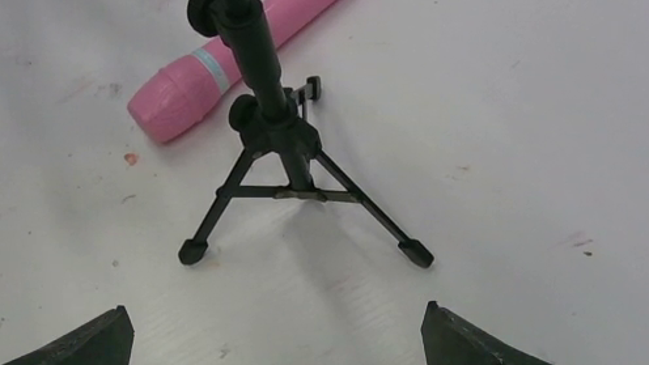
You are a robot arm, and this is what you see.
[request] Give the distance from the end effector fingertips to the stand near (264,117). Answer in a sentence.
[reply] The gap from the gripper tips to the stand near (264,117) is around 147 millimeters.
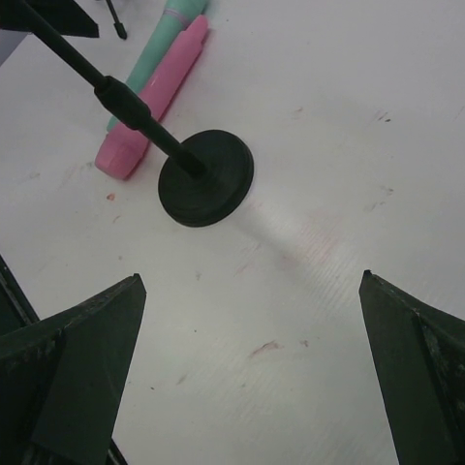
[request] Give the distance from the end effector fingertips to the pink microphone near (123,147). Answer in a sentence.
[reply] The gap from the gripper tips to the pink microphone near (123,147) is around 341 millimeters.
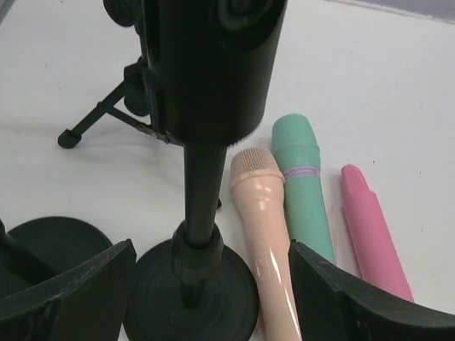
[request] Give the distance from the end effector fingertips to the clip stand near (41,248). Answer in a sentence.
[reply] The gap from the gripper tips to the clip stand near (41,248) is around 181 millimeters.
